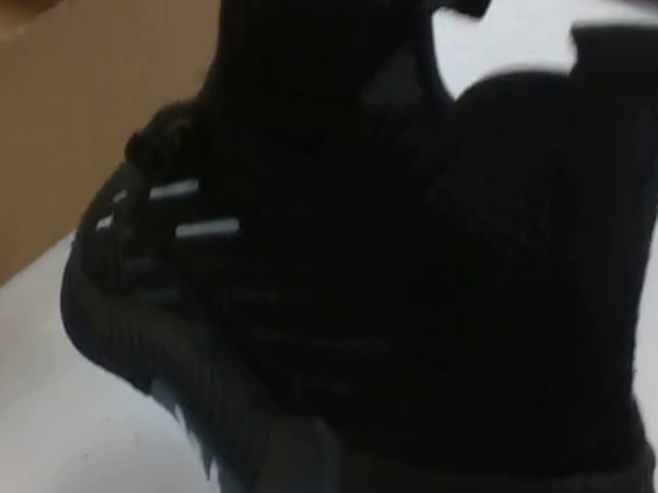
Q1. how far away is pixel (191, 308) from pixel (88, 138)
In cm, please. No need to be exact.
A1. 24 centimeters

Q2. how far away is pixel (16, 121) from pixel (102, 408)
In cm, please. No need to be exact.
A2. 13 centimeters

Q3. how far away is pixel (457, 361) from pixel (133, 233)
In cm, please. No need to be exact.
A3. 11 centimeters

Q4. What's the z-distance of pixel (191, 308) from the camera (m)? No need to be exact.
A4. 0.27 meters

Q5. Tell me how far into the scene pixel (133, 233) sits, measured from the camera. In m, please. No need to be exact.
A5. 0.28 meters

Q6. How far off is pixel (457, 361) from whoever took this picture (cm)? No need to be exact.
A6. 22 centimeters

